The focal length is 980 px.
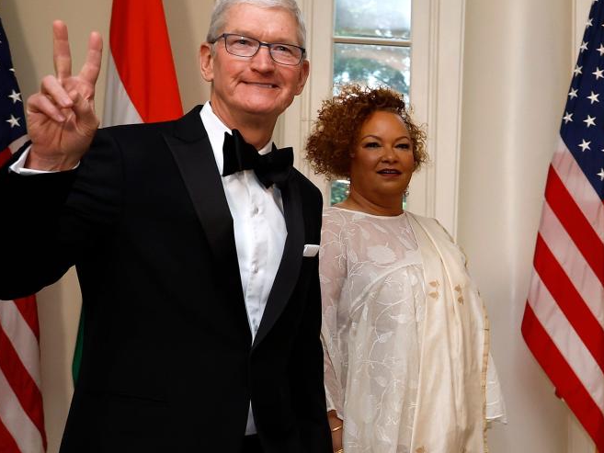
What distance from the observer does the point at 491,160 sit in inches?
164

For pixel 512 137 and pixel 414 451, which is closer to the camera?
pixel 414 451

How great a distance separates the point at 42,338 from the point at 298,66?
2648 millimetres

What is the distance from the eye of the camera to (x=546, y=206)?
3883mm

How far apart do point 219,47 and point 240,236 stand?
342 millimetres

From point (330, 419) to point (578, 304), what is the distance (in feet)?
4.67

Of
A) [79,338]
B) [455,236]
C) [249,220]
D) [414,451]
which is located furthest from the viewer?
[455,236]

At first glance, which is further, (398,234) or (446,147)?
(446,147)

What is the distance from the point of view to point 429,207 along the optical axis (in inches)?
167

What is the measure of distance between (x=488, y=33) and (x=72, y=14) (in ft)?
5.75

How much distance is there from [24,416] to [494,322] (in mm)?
1908

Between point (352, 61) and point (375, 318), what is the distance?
168 centimetres

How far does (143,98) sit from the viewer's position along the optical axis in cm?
370

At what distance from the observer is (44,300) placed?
401 centimetres

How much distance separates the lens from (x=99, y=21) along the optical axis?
4078mm

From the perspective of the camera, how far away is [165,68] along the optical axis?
12.2 ft

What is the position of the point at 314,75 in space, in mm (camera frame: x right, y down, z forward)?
(56, -650, 4233)

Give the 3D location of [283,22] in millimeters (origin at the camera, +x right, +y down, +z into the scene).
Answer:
(-31, -341, 1640)

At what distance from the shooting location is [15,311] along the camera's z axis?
361 cm

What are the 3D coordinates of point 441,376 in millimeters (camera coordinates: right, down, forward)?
(418, 448, 2938)

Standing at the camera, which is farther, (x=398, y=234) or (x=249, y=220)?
(x=398, y=234)

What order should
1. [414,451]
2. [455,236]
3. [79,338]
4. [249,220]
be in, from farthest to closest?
[455,236]
[79,338]
[414,451]
[249,220]

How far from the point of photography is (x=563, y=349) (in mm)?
3816
